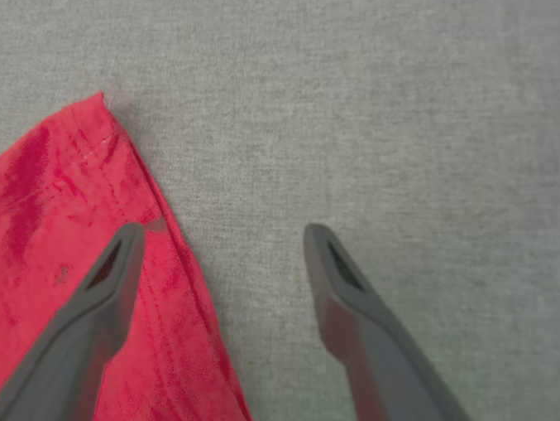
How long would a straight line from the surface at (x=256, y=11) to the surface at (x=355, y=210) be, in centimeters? 9.6
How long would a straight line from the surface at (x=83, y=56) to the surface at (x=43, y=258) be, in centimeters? 9.2
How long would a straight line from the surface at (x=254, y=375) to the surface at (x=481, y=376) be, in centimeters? 6.5
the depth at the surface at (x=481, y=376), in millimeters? 123
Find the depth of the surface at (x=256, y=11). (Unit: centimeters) 17.0
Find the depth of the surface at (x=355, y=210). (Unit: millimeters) 139
